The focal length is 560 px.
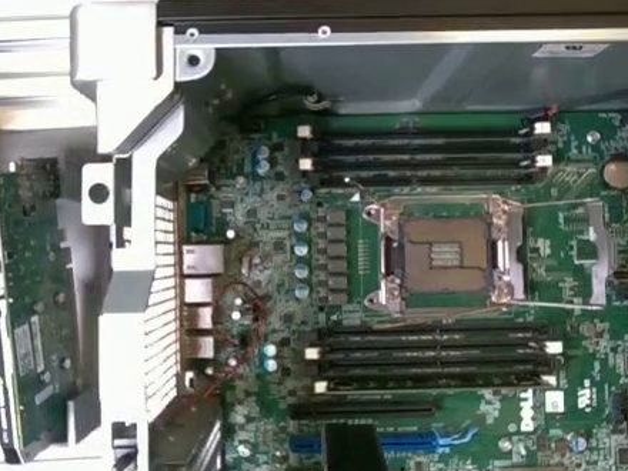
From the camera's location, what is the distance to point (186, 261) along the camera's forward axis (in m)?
0.327

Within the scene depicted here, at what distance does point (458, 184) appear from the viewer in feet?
1.182

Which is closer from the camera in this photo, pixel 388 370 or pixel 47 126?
pixel 388 370

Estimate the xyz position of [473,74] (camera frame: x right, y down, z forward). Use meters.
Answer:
(0.080, -0.080, 0.281)

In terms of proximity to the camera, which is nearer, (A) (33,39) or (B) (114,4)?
(B) (114,4)

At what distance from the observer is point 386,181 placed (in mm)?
359

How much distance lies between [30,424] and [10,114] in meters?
0.207

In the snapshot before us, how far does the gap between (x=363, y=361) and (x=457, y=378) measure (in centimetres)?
6.0

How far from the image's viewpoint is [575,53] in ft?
0.823

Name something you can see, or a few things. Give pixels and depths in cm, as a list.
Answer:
- gpu (30,291): 30.4 cm

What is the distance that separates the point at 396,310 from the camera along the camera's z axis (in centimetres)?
35.5

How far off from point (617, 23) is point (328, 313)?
8.73 inches

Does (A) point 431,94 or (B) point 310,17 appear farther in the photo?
(A) point 431,94

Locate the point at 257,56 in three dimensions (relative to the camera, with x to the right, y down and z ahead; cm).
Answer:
(-2.3, -7.4, 23.2)

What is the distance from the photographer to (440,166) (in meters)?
0.359

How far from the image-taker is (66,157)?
0.339 meters

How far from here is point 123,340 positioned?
205 millimetres

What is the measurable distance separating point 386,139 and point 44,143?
228 mm
